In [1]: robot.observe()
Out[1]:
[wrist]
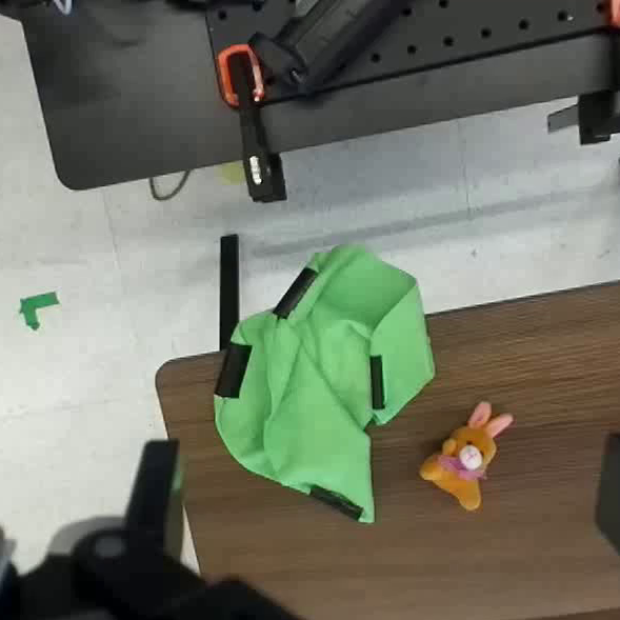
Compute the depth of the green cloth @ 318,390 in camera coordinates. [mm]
661
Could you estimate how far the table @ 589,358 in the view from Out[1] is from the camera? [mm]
643
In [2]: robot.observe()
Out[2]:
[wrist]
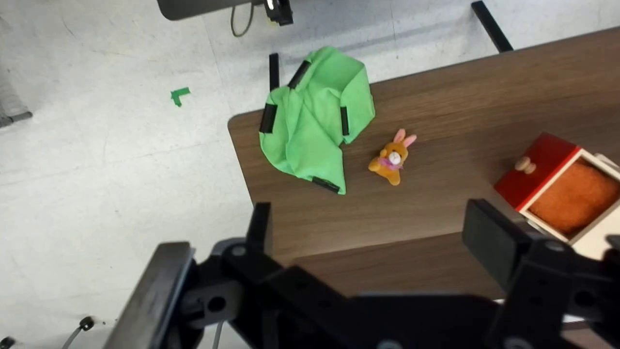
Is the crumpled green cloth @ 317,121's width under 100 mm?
no
